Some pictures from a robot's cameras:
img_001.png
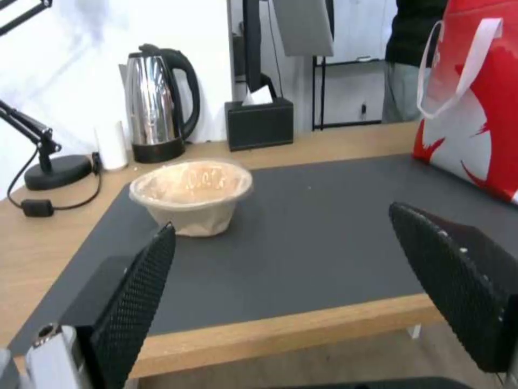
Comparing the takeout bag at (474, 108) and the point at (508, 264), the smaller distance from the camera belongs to the point at (508, 264).
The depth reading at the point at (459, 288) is 0.083 metres.
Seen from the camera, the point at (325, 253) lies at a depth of 0.385 metres.
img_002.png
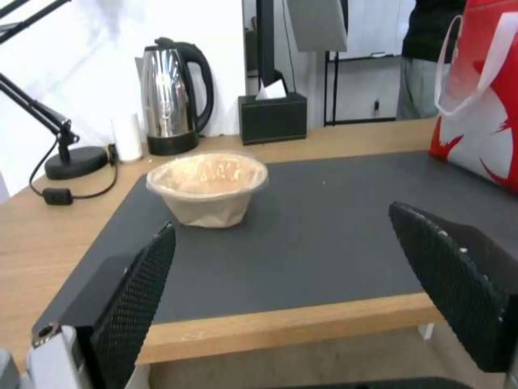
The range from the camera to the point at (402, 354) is 1.188 metres.
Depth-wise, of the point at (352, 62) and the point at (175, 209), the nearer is the point at (175, 209).
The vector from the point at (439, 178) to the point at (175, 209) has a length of 0.530 metres.
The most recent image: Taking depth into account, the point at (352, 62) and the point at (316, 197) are 2.914 metres apart.
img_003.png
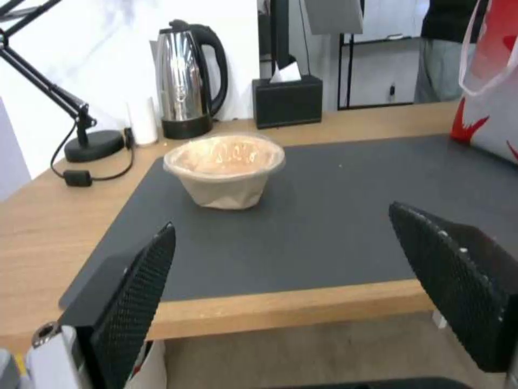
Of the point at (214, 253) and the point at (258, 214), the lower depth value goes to the point at (214, 253).
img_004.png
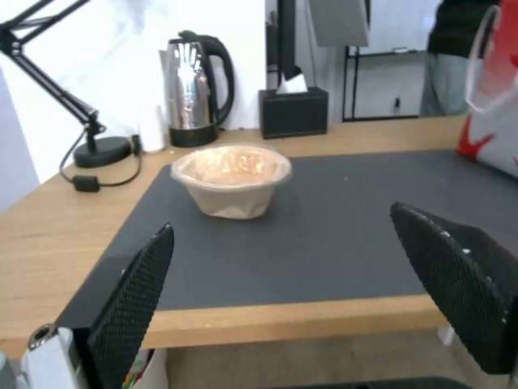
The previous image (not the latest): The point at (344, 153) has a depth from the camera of 0.600 metres.
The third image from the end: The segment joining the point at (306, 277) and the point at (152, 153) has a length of 0.586 metres.
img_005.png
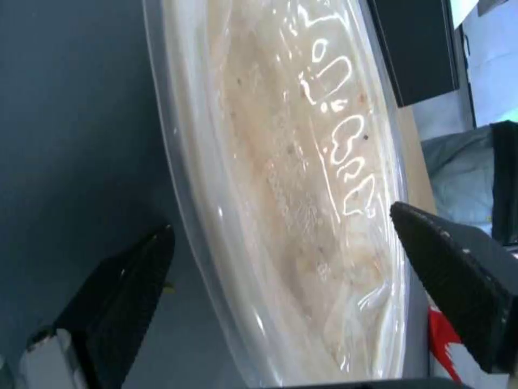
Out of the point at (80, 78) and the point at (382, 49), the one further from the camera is the point at (382, 49).
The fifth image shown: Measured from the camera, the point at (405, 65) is 0.425 metres away.
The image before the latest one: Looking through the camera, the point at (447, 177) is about 0.529 metres away.
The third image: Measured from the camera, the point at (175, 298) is 0.290 metres away.
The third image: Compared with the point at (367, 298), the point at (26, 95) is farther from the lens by 0.559 metres.
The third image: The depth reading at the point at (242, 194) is 0.397 metres.
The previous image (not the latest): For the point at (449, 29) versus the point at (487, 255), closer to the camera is the point at (487, 255).
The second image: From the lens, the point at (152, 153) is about 0.757 metres away.
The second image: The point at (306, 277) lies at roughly 0.336 metres from the camera.
